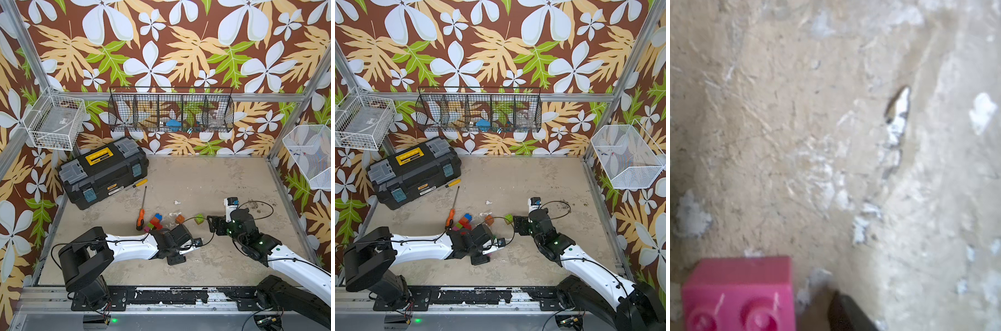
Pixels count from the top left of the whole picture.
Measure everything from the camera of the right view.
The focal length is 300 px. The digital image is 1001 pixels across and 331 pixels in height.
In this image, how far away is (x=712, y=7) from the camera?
9.1 cm

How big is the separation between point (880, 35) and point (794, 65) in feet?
0.09

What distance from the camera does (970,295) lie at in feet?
0.37

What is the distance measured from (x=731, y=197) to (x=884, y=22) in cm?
7.2

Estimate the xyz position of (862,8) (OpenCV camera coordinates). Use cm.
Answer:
(0.7, -4.6, 9.9)

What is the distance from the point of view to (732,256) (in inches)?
3.97

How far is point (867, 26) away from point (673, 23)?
0.06 meters

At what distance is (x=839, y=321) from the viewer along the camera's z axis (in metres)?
0.10

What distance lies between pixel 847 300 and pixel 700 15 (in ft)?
0.31

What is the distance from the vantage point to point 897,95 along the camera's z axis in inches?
4.06

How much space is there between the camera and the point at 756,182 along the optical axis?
0.326ft

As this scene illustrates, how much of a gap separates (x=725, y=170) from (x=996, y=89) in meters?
0.09

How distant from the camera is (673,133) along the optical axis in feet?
0.31

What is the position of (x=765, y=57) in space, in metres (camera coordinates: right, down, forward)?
(-0.023, -0.033, 0.096)

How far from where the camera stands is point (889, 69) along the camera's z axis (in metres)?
0.10

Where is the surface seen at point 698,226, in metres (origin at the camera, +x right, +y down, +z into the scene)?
(-0.047, 0.020, 0.098)

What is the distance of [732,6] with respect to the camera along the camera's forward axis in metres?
0.09

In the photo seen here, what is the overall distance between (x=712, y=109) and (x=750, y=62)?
20 millimetres
